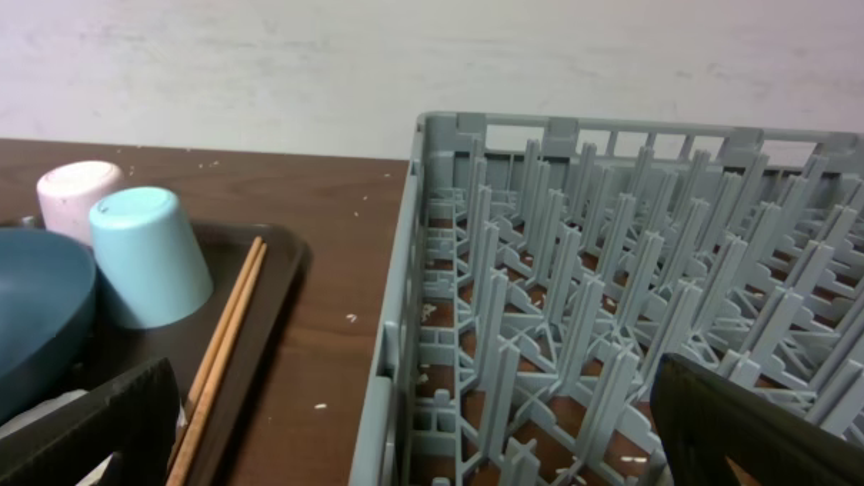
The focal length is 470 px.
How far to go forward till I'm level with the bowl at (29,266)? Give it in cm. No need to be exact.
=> 23 cm
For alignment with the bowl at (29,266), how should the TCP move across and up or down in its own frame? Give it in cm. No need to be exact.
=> left by 29 cm; down by 10 cm
